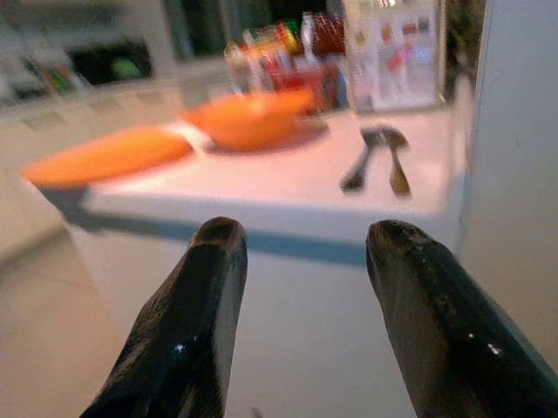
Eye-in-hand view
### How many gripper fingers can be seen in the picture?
Two

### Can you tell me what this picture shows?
Two dark gripper fingers point toward a pale counter with orange objects, a couple of metal utensils and some blurry colorful items at the back.

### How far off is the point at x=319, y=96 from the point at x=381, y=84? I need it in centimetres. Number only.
10.6

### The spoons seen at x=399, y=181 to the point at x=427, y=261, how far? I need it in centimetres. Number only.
26.8

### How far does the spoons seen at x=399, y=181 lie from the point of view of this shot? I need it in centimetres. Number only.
32.5

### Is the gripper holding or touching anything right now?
No, nothing

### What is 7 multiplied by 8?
Seven multiplied by eight is 56.

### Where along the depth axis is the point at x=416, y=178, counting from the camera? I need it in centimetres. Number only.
32.6

